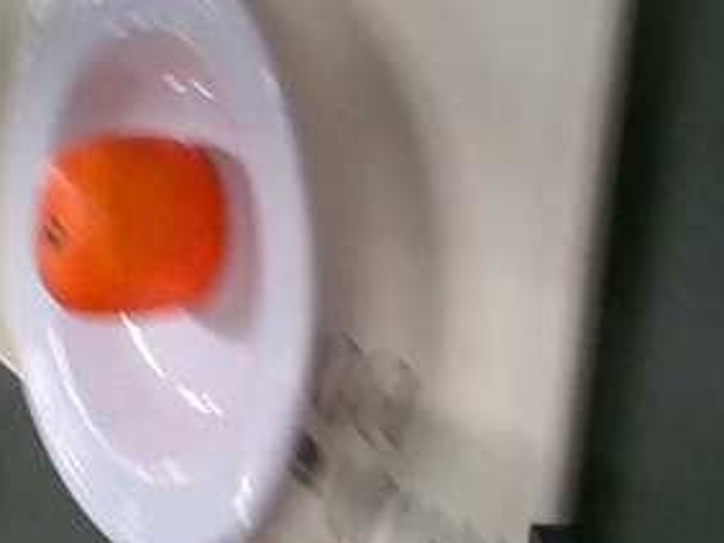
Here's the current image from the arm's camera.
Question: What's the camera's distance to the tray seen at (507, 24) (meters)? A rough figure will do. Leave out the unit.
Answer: 0.26

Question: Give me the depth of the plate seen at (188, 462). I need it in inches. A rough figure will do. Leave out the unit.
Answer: 14

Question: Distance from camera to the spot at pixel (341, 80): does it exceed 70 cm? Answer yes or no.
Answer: no

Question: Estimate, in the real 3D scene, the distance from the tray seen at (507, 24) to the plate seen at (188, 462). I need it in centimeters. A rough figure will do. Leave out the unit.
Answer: 20

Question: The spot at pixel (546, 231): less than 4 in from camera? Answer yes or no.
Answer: no

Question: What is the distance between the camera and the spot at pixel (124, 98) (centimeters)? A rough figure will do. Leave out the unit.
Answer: 40

